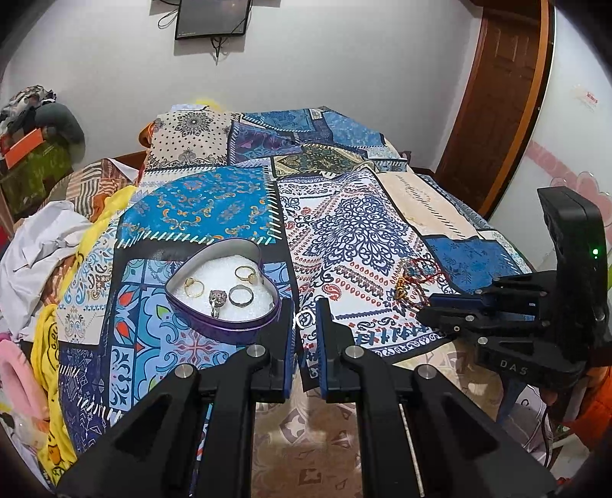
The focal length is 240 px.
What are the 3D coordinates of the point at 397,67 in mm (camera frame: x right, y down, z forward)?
(677, -1339, 1280)

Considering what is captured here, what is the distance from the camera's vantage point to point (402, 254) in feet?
0.767

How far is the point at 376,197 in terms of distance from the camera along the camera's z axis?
308 mm

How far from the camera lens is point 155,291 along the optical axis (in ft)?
0.669

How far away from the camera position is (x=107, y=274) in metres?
0.211

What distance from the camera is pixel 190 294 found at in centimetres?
18.6

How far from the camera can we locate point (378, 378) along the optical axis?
0.065 metres

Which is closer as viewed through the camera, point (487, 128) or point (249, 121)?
point (249, 121)

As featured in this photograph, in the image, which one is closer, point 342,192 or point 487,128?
point 342,192

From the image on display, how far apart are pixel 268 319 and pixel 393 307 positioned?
0.340 ft

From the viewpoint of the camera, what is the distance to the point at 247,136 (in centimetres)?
60.8

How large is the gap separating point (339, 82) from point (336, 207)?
57.24 inches

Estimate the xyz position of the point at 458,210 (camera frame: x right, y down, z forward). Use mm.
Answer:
(291, -69, 379)

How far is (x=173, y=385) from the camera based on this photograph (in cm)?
5.6

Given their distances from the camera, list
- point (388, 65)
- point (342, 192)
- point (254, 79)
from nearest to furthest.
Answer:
1. point (342, 192)
2. point (254, 79)
3. point (388, 65)

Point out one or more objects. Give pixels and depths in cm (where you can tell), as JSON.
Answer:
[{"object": "patterned cloth", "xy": [214, 207], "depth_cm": 30.6}, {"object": "purple heart-shaped tin", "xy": [226, 326], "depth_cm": 16.5}, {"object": "small silver ring", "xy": [231, 298]}]

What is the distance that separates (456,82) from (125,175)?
2549 mm

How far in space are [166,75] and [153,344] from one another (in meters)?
1.487
